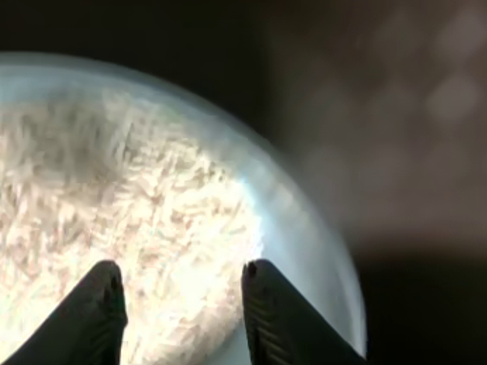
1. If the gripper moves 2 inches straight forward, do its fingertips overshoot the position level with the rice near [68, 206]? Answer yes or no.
yes
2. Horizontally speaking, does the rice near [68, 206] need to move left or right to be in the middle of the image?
right
